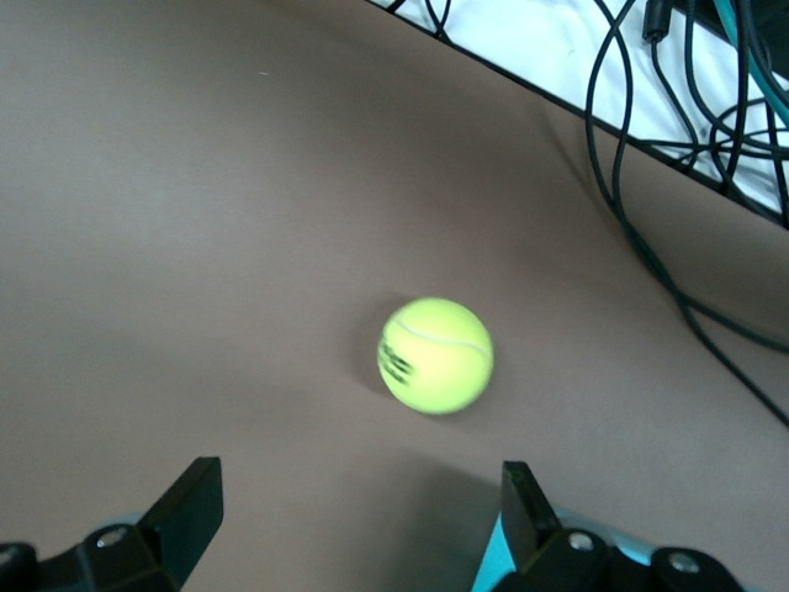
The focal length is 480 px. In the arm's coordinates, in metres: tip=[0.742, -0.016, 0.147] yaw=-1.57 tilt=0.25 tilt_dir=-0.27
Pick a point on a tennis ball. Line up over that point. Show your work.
Tennis ball: pixel (434, 345)
Going straight down, the gripper lands at: (363, 419)
Error right in the image: about 0.038 m
Error up in the image: about 0.045 m
Image right, in the arm's axes = (cos(yaw), sin(yaw)) = (cos(-1.57), sin(-1.57)) = (0.001, -1.000)
Image up, in the arm's axes = (-sin(yaw), cos(yaw)) = (1.000, 0.001)
Move = error right * image right + error up * image up = 0.038 * (0.001, -1.000) + 0.045 * (1.000, 0.001) = (0.045, -0.038) m
Target = tip + move = (0.742, -0.016) + (0.045, -0.038) = (0.787, -0.054) m
Distance to move = sqrt(0.045^2 + (-0.038)^2) = 0.059 m
Lined up already (within 0.02 m)? 0.059 >= 0.02, so no
